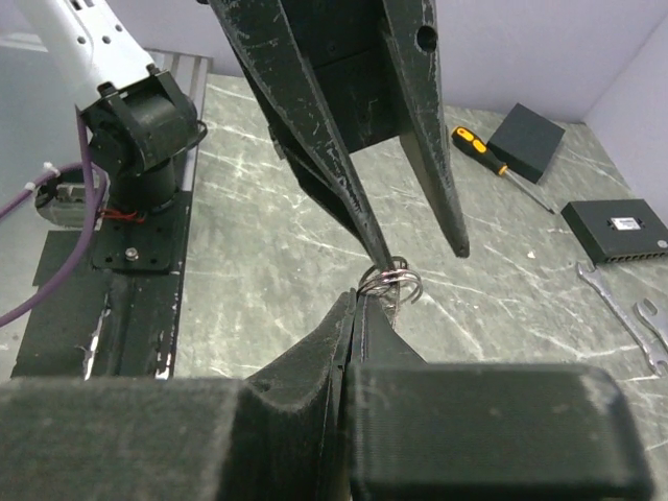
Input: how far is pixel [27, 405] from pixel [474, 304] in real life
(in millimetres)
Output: Around 525 millimetres, point to point.
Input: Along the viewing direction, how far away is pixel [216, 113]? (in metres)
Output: It's roughly 0.642 metres from the lens.
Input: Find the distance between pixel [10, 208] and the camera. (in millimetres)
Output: About 481 millimetres from the camera.
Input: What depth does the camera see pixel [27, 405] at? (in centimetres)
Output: It's about 3.5 centimetres away.
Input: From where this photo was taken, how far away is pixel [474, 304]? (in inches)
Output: The depth is 20.5 inches.
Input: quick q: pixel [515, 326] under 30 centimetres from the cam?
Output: Nope.
